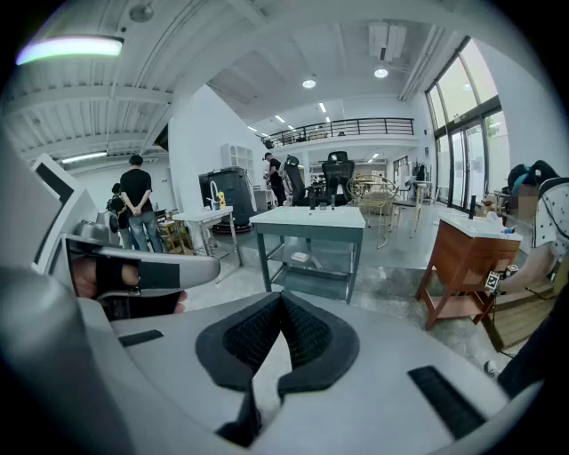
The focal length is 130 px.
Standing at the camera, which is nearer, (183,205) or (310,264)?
(310,264)

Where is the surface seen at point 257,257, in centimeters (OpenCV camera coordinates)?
(-30.0, 37.4, 156.3)

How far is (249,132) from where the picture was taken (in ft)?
12.034

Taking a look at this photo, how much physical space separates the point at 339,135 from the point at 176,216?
6.432 meters

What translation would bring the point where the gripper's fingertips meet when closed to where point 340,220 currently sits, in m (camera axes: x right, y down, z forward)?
(0.304, -0.080, 0.555)

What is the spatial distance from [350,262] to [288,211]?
61.3 cm

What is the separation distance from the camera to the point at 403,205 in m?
1.377

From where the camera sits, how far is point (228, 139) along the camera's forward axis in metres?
3.047

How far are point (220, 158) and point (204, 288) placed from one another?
2899 mm

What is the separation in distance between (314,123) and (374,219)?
5.625m

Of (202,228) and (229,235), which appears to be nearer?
(202,228)

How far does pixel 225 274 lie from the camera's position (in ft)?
5.164

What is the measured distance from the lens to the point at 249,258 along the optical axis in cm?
163.3

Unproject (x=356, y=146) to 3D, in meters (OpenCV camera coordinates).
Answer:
(3.042, -3.307, 4.679)

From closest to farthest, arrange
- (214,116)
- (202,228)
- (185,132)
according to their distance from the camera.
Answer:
1. (202,228)
2. (185,132)
3. (214,116)

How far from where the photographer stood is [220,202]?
4.802 feet

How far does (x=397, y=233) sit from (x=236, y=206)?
2.379m

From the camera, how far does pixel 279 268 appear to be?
1268 millimetres

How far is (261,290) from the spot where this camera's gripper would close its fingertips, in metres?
1.324

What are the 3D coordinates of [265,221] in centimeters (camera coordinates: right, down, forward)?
(-11.0, -2.7, 85.3)

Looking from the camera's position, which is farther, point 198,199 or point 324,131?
point 324,131

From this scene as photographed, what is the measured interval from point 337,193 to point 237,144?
2.953m

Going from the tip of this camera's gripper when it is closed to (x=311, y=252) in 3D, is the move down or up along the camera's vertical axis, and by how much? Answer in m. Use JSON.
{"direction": "down", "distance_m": 0.162}

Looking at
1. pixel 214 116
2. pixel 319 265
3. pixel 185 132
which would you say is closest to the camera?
pixel 319 265

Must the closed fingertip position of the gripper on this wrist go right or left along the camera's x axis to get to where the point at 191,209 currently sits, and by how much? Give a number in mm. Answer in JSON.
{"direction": "left", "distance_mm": 1301}

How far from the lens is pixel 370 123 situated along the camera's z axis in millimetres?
4064

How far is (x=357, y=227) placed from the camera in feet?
2.009
